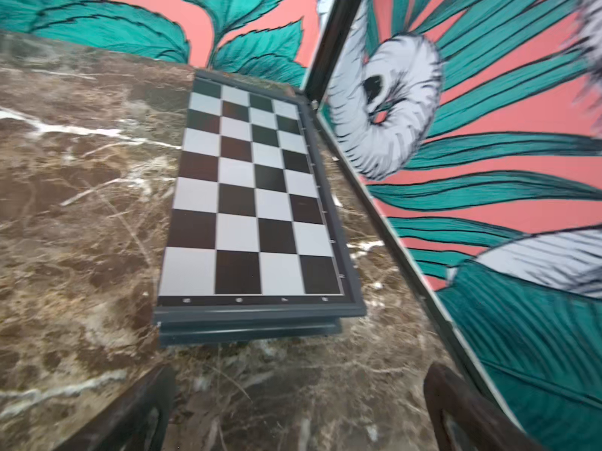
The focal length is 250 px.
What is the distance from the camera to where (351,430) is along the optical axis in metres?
0.155

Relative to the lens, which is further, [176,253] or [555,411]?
[555,411]

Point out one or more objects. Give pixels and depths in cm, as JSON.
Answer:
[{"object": "chessboard", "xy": [248, 195], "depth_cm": 19.0}]

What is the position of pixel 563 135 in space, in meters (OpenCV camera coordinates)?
(0.213, -0.068, 0.210)

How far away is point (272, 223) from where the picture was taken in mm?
183

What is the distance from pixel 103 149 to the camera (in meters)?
0.214

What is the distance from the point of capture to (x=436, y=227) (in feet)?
1.009

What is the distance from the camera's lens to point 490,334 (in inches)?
10.38

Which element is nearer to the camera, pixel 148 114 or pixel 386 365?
pixel 386 365

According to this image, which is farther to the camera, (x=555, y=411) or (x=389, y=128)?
(x=389, y=128)

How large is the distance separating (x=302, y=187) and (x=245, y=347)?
0.403 feet

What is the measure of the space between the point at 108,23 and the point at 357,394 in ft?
1.521

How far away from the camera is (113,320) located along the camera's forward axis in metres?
0.146

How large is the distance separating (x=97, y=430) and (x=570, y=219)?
0.312m

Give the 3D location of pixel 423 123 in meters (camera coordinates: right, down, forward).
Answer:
(0.149, -0.116, 0.313)

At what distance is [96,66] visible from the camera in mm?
274

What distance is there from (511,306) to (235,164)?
288 mm

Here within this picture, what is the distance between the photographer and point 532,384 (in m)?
0.235
